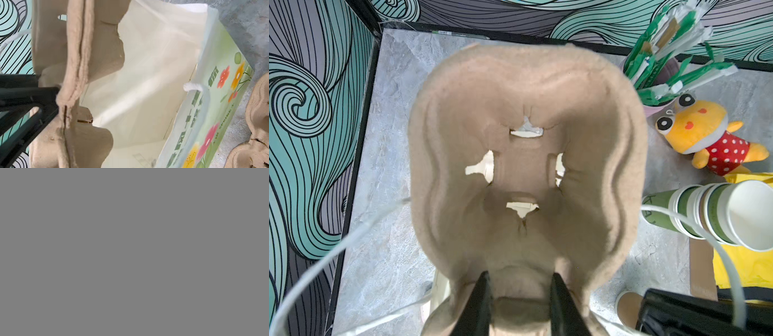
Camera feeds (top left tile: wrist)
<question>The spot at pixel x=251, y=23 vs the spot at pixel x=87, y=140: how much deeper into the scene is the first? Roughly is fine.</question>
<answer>Around 22 cm</answer>
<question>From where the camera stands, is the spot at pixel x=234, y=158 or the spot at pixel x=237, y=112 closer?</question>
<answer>The spot at pixel x=234, y=158</answer>
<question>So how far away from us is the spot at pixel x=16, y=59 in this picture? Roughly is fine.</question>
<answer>Around 45 cm</answer>
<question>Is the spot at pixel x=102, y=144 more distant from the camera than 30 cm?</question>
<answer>No</answer>
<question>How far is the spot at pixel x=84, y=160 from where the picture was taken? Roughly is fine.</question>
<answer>Around 12 cm</answer>
